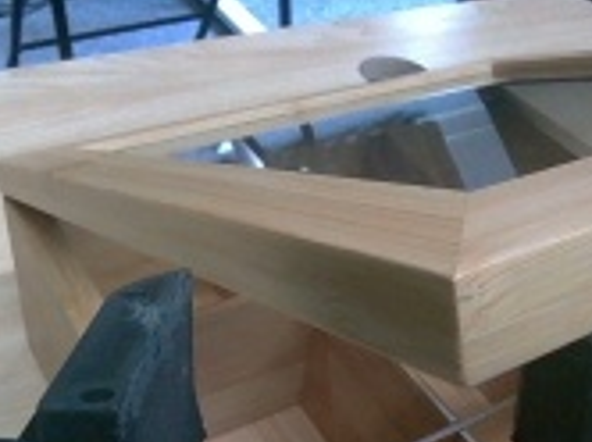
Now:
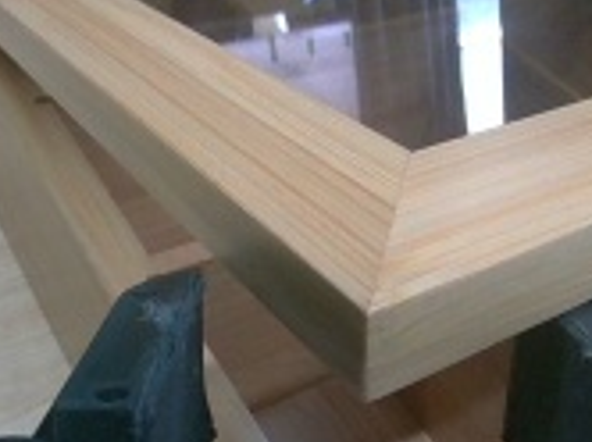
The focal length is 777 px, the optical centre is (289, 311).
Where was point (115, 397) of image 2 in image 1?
on the gripper
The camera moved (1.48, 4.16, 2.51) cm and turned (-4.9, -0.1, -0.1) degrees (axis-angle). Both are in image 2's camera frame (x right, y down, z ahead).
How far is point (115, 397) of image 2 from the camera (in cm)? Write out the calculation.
Match in image 1: it moves with the camera, so can't triangulate
Depth by eye ≈ 7.5 cm
